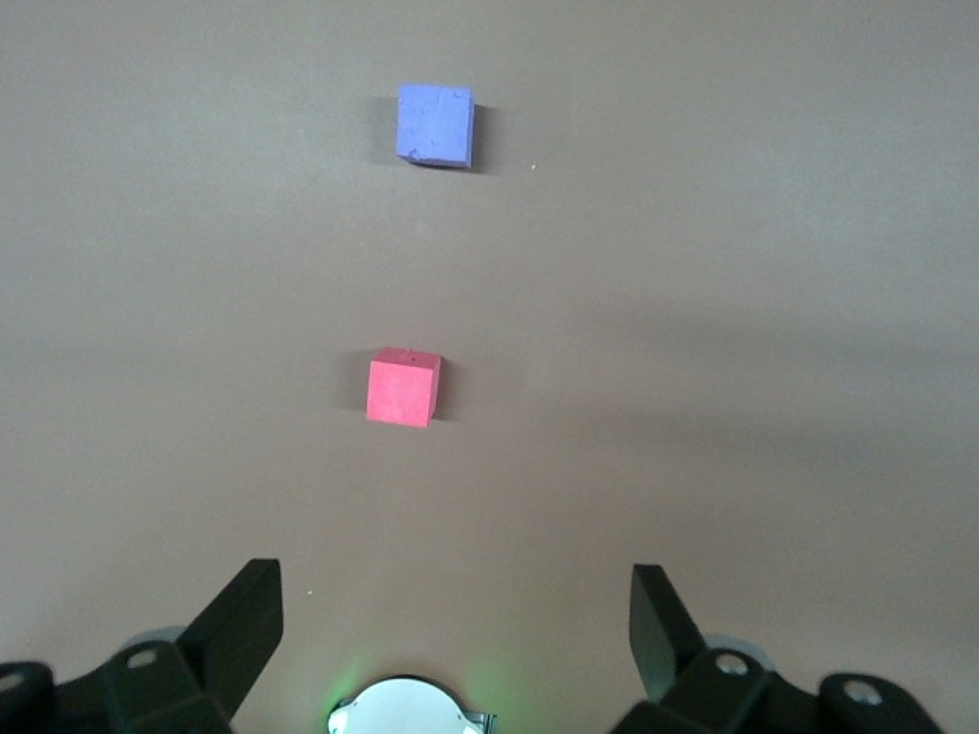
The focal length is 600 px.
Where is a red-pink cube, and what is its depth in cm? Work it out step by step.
Pixel: (404, 387)
Opposite edges: (367, 382), (438, 392)
Apparent size = √((438 − 367)² + (392 − 382)²) = 72 px
Physical size ≈ 6.8 cm
Distance from the camera = focal length × physical size / apparent size = 600 × 6.8 / 72 = 56.7 cm
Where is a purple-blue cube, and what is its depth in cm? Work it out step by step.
Pixel: (436, 124)
Opposite edges: (397, 124), (473, 128)
Apparent size = √((473 − 397)² + (128 − 124)²) = 76 px
Physical size ≈ 6.5 cm
Distance from the camera = focal length × physical size / apparent size = 600 × 6.5 / 76 = 51.3 cm
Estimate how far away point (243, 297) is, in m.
0.61
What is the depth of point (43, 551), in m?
0.69
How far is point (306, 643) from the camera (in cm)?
70.9
